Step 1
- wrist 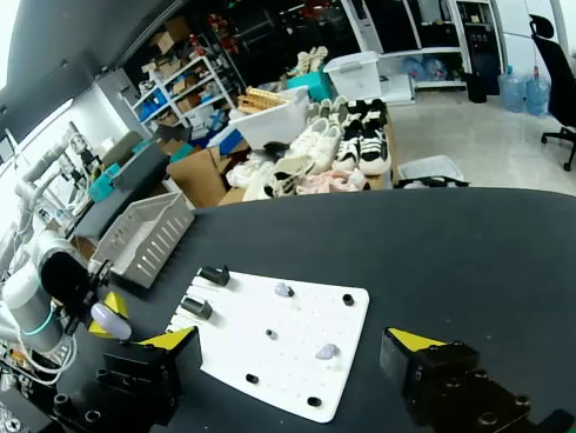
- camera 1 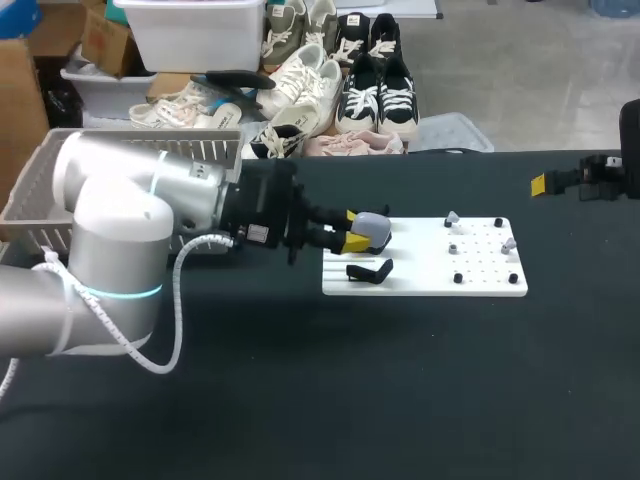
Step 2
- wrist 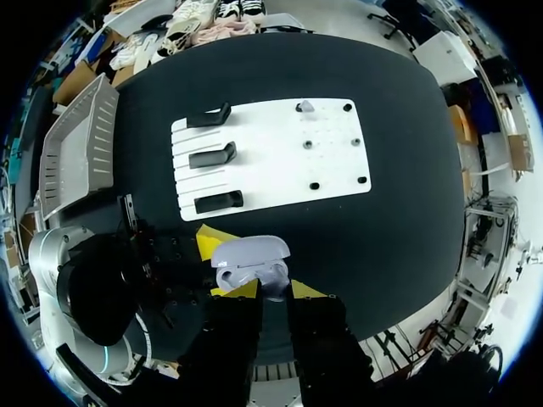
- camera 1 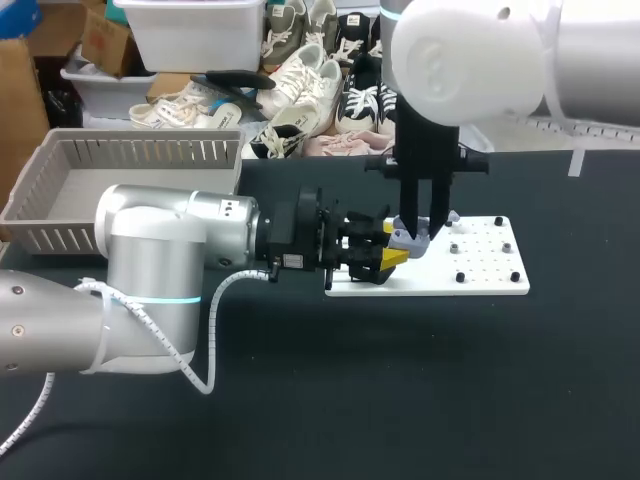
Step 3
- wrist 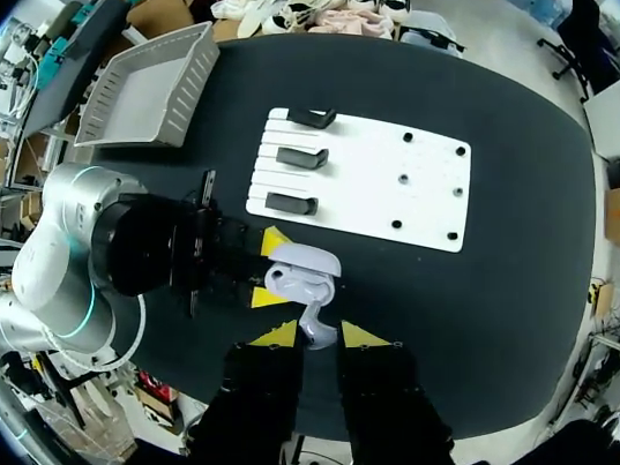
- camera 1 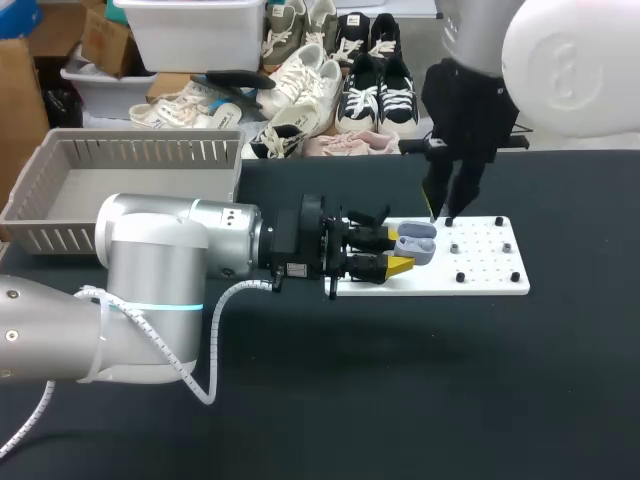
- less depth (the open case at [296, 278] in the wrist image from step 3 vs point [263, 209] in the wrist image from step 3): The open case at [296, 278] in the wrist image from step 3
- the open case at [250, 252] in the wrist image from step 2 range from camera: 10cm
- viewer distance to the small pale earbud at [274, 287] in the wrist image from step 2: 10cm
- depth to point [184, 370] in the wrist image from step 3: 35cm
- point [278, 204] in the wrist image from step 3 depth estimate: 29cm
